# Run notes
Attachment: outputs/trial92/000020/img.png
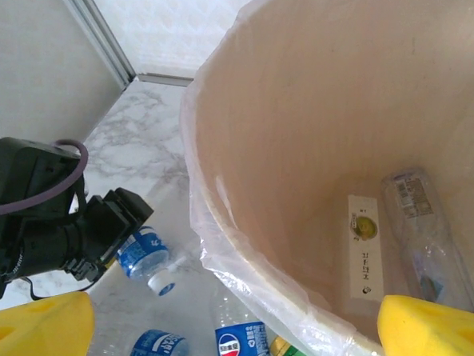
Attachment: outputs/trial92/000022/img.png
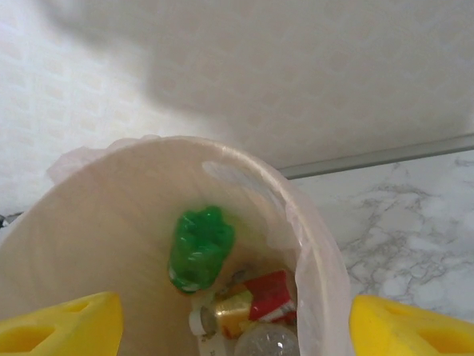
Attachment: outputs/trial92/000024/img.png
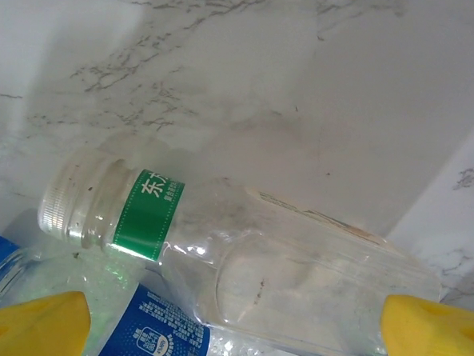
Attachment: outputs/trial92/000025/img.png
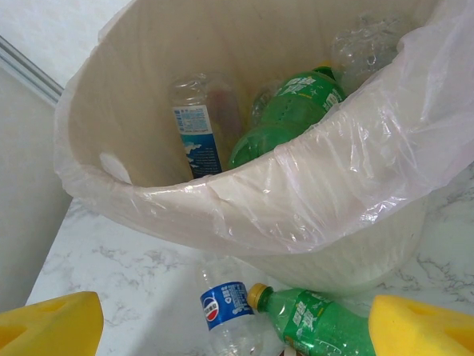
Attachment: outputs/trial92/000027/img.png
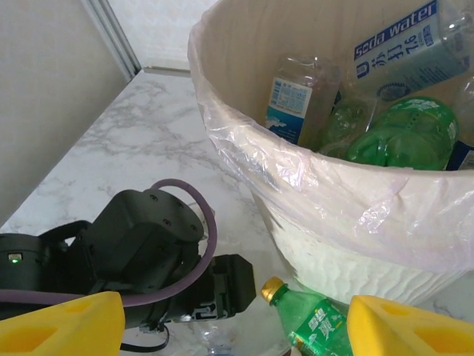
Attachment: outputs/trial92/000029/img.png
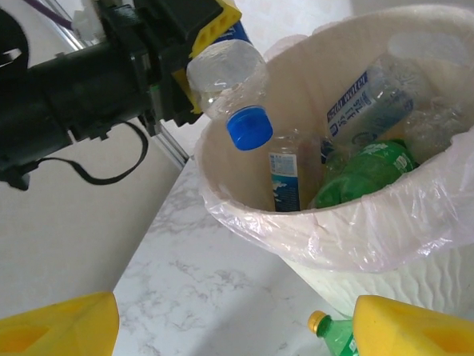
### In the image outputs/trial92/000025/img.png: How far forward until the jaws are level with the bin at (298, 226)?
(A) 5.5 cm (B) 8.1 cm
(A)

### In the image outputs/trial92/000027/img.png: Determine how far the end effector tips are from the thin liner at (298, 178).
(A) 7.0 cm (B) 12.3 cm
(A)

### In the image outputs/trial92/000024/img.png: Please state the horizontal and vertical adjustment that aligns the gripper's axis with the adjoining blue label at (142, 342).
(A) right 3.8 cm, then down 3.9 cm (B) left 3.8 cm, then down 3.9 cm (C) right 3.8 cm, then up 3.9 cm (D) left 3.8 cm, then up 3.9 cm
(B)

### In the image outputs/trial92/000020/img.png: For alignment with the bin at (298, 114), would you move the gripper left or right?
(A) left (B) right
(B)

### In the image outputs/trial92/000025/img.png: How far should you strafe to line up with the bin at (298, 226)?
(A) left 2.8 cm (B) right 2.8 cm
(B)

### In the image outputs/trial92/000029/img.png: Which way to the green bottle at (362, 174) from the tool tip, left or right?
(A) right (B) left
(A)

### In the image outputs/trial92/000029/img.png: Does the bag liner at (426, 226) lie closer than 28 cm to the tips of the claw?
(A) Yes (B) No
(A)

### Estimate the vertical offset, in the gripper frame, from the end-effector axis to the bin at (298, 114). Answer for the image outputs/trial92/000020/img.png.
Up 1.5 cm.

